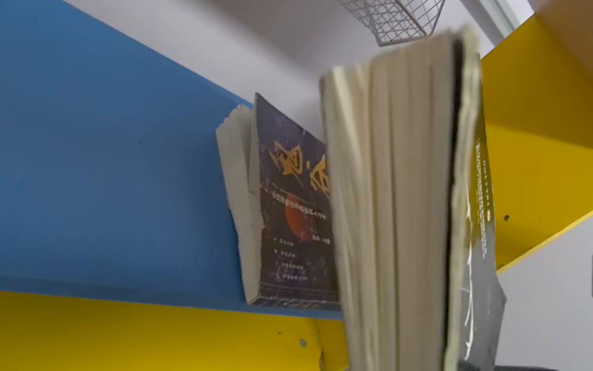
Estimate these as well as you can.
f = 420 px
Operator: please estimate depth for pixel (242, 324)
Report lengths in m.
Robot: 0.448 metres, roughly.
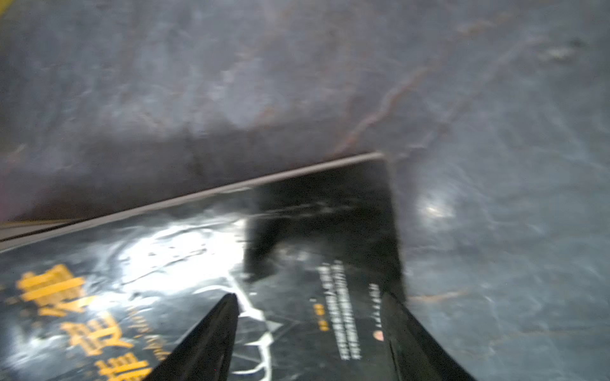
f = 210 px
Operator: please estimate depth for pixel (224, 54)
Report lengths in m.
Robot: 0.104 metres, roughly.
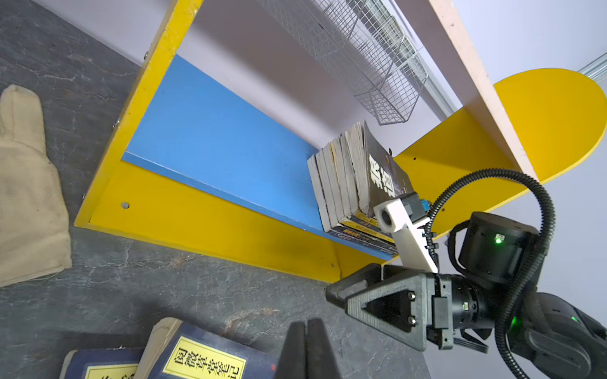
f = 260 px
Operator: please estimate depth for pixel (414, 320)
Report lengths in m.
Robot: 0.251 metres, roughly.
